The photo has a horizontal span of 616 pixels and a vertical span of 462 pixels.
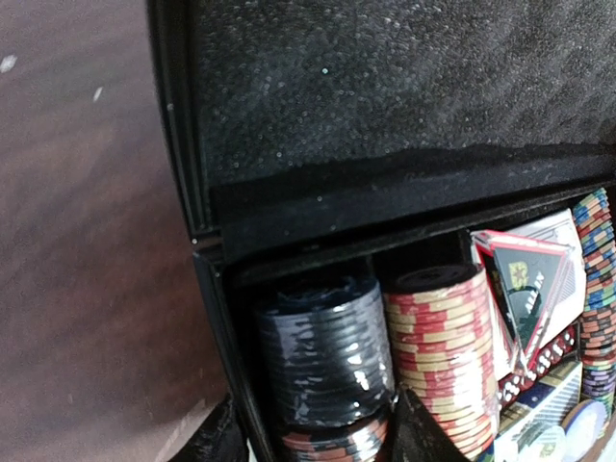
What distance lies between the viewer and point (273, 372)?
0.267ft

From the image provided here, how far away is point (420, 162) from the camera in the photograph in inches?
3.76

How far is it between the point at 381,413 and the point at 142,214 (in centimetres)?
10.0

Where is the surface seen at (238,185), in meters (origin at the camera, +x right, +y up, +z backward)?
(-0.019, 0.013, -0.077)

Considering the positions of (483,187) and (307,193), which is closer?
(307,193)

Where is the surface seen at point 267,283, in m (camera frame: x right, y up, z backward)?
(-0.014, -0.012, -0.087)

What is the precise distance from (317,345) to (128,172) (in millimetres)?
87

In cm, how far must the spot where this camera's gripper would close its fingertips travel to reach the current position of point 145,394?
6.4

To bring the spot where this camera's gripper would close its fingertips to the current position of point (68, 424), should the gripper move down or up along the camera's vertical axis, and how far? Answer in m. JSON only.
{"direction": "down", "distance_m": 0.018}

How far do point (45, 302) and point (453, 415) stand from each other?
0.148 meters

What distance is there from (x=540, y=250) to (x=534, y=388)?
78 millimetres

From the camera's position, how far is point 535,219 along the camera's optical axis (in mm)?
129

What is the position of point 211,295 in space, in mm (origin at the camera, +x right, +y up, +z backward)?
(-27, -14, -79)

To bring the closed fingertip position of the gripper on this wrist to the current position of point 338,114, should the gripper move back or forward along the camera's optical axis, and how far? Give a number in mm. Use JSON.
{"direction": "back", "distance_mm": 22}

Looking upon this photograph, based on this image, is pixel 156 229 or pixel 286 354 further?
pixel 156 229

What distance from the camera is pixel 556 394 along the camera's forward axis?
0.134m

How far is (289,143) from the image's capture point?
73 millimetres

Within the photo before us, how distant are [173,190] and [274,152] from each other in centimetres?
5.2

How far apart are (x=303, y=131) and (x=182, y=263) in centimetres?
6.5

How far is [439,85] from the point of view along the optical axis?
0.072 meters

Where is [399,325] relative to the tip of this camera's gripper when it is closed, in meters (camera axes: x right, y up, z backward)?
(0.025, 0.026, -0.005)

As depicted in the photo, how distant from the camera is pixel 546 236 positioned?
0.425 feet

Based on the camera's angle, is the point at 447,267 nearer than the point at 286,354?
No

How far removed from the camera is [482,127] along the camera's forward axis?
3.71 inches

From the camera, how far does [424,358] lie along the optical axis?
94 mm
